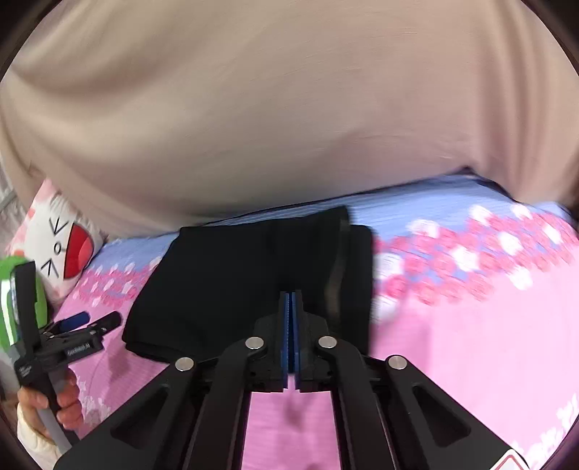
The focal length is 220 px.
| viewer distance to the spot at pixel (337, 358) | 0.069m |
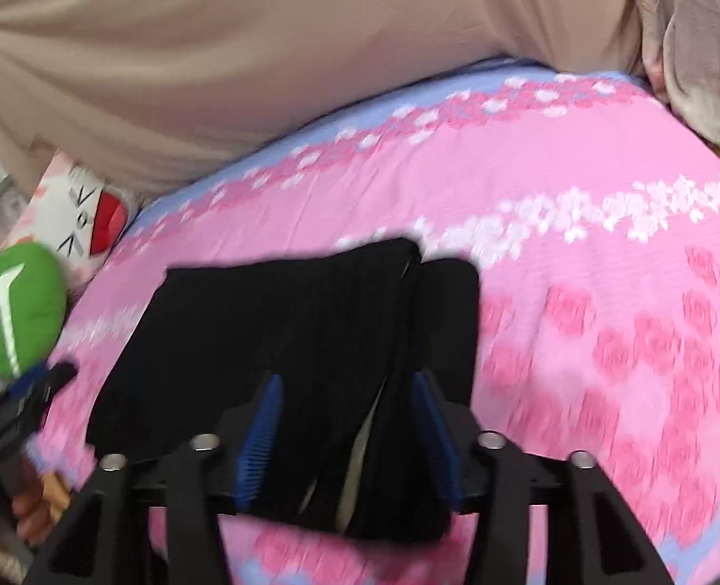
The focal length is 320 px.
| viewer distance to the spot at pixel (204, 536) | 0.042m |
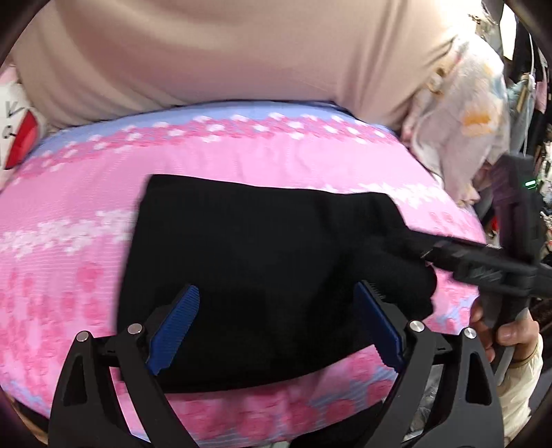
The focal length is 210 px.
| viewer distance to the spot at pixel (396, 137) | 0.615m |
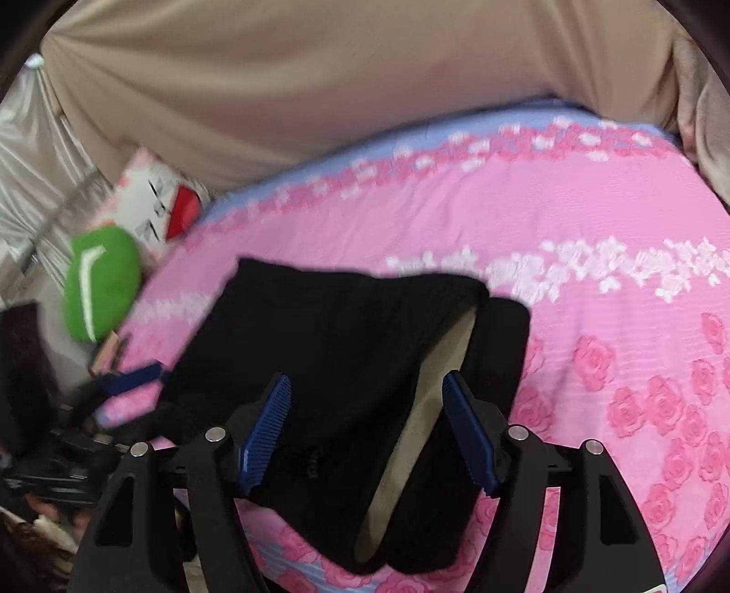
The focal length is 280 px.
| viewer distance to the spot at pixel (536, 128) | 0.334m |
